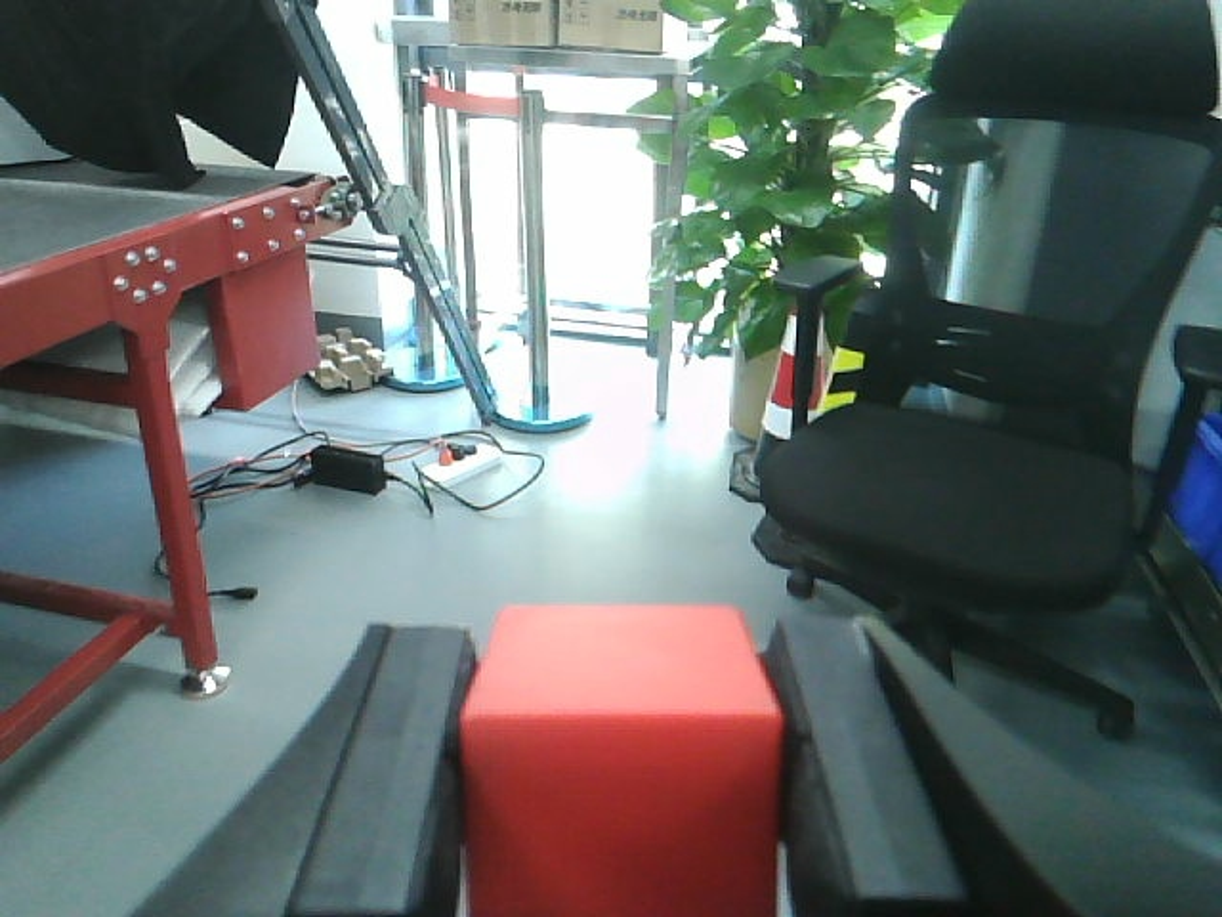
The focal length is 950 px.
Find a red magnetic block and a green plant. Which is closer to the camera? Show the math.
Red magnetic block: at (621, 725), depth ≈ 9.0 cm
Green plant: at (799, 85), depth ≈ 208.1 cm
Depths: 9.0 < 208.1
Closer to the camera: red magnetic block
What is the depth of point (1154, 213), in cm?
139.9
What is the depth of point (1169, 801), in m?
1.417
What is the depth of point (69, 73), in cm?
148.9
